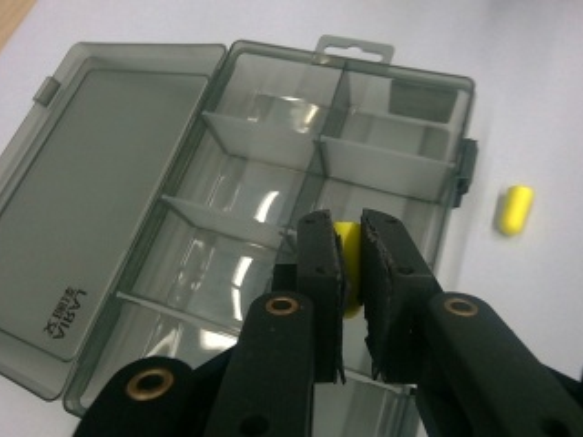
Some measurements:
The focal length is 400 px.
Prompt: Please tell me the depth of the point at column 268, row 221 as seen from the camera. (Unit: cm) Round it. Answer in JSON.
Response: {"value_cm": 22}

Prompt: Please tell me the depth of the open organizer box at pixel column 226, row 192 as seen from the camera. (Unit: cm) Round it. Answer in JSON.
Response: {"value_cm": 23}

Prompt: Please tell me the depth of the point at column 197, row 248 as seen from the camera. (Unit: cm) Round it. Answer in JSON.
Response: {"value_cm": 22}

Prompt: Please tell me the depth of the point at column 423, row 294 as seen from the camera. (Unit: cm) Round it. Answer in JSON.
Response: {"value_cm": 7}

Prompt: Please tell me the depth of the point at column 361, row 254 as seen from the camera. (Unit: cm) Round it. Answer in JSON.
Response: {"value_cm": 10}

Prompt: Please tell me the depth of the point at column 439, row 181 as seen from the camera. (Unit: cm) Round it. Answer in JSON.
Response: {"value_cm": 18}

